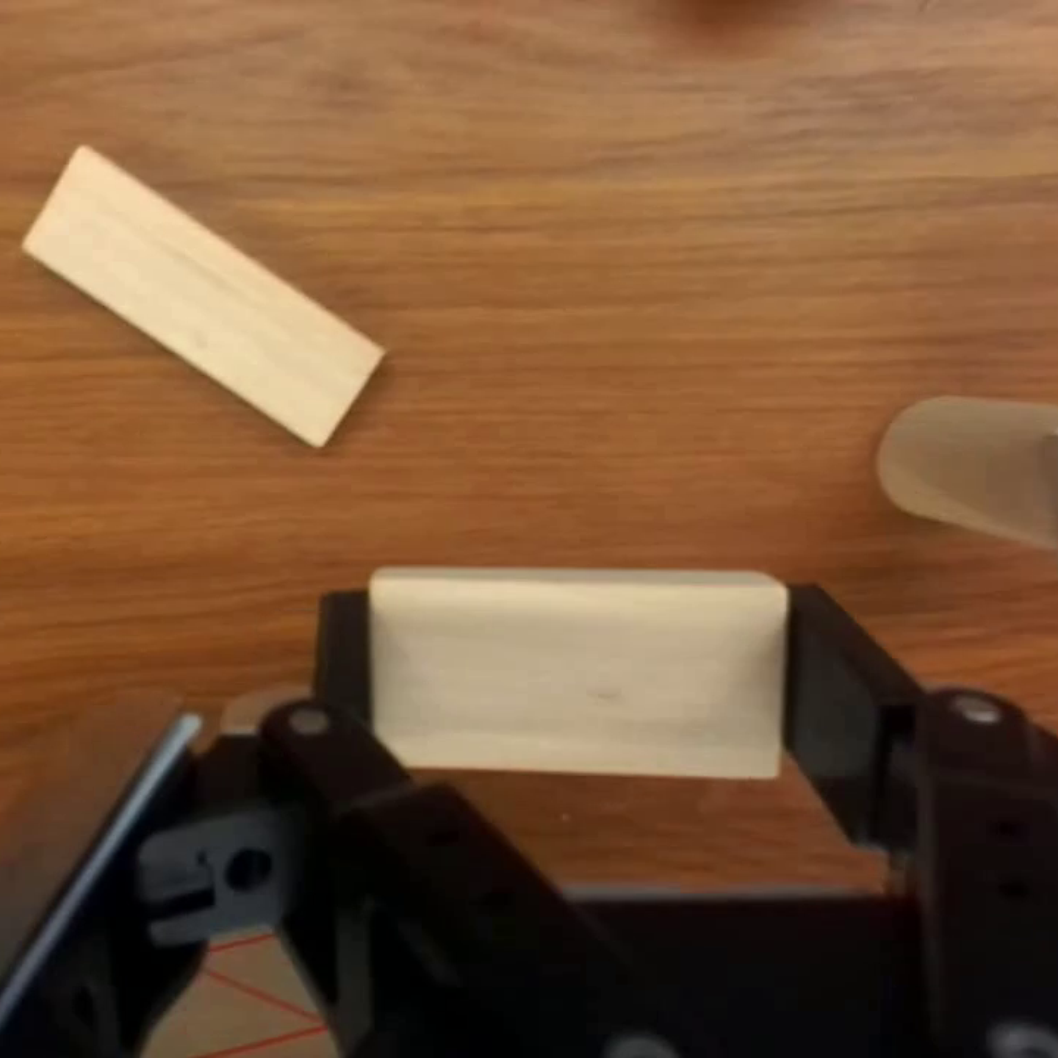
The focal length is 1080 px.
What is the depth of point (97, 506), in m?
0.299
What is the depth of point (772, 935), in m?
0.091
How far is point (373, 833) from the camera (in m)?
0.094
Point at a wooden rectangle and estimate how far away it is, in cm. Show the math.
Location: (127, 247)
Endpoints: (51, 195), (352, 402)
Span in pixels = √((352 - 51)² + (402 - 195)²) = 365 px
Actual span ≈ 8.9 cm
Distance = focal length · actual span / span in pixels = 1080 · 8.9 / 365 = 26.3 cm
